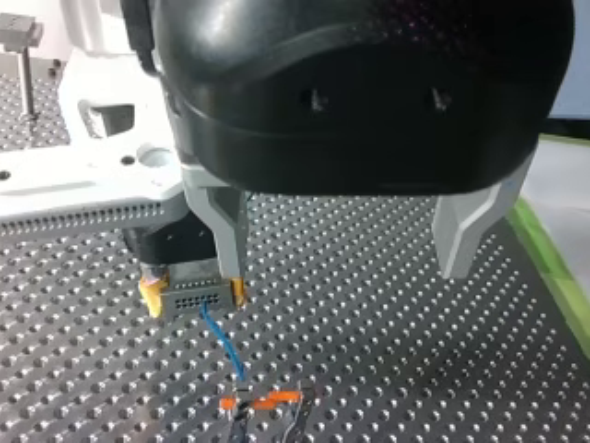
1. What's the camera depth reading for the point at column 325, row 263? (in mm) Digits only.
530
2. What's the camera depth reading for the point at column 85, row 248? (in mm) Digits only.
483
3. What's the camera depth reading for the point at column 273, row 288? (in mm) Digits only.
488
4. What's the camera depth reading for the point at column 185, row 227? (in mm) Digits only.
305
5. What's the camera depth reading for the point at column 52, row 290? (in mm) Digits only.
438
